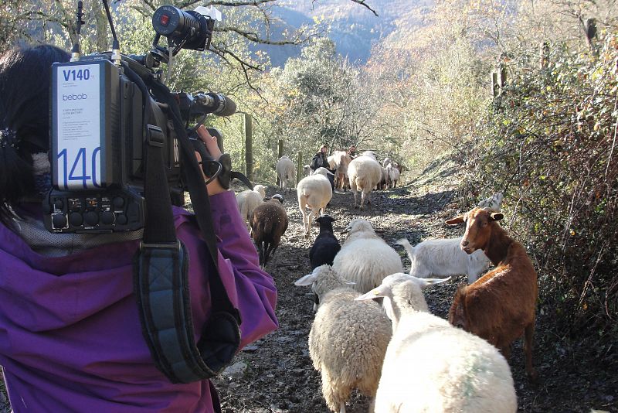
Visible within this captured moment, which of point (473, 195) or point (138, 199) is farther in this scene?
point (473, 195)

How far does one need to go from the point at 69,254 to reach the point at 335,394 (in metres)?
3.31

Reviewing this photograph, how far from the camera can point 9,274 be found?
1.13 meters

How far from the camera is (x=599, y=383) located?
4.03 metres

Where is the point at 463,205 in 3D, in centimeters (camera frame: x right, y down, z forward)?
(298, -2, 923)

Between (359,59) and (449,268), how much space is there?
3343cm

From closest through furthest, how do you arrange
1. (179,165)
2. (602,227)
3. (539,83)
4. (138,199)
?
(138,199)
(179,165)
(602,227)
(539,83)

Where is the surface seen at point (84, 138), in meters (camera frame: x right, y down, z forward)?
(-0.50, -0.15, 1.06)

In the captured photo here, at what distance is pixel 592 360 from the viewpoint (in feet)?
14.1

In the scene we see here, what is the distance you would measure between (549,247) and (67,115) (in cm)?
468

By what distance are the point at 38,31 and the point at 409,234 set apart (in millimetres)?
10736

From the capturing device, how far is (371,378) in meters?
3.90

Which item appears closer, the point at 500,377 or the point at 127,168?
the point at 127,168

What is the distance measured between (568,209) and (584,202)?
225mm

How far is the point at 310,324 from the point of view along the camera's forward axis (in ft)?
20.8

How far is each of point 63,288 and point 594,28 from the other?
312 inches

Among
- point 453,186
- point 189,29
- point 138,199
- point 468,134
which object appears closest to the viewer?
point 138,199

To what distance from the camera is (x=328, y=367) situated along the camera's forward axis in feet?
13.1

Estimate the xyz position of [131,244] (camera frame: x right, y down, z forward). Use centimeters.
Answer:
(-45, 10, 121)

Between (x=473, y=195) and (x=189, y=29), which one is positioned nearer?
(x=189, y=29)

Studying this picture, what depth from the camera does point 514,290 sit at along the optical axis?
13.5ft

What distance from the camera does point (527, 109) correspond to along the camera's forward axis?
5105mm

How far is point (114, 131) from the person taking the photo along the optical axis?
3.58 feet
